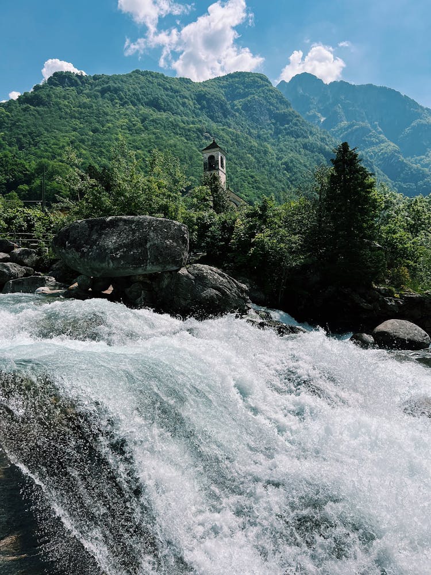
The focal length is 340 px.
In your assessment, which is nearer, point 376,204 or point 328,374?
point 328,374

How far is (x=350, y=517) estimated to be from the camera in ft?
13.2

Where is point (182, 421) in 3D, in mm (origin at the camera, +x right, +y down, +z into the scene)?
(-498, 2023, 5125)

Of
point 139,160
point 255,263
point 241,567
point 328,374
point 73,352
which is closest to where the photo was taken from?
point 241,567

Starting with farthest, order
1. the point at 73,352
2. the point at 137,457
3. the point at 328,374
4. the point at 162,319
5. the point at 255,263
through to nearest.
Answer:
1. the point at 255,263
2. the point at 162,319
3. the point at 328,374
4. the point at 73,352
5. the point at 137,457

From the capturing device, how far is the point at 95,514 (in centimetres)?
340

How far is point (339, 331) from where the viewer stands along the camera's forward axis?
60.0 ft

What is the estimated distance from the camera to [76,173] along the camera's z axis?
23.6 metres

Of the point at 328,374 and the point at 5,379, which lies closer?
the point at 5,379

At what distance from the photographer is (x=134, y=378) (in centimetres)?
563

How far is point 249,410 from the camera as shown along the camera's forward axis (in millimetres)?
6191

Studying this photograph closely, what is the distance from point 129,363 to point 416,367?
821 centimetres

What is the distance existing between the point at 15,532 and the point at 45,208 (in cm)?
4592

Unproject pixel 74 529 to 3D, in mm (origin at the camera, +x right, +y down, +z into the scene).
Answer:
(-1325, 2270, 3193)

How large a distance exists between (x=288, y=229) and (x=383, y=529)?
19.0 metres

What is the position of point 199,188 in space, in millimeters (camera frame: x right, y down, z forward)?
(-1342, -8125, 27859)

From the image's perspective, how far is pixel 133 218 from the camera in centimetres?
1361

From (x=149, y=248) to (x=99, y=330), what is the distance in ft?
17.3

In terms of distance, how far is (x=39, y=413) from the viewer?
418cm

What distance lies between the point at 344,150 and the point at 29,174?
79310 millimetres

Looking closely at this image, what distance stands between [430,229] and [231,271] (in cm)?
2020

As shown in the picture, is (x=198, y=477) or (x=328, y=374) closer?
(x=198, y=477)

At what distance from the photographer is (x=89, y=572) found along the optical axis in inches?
114
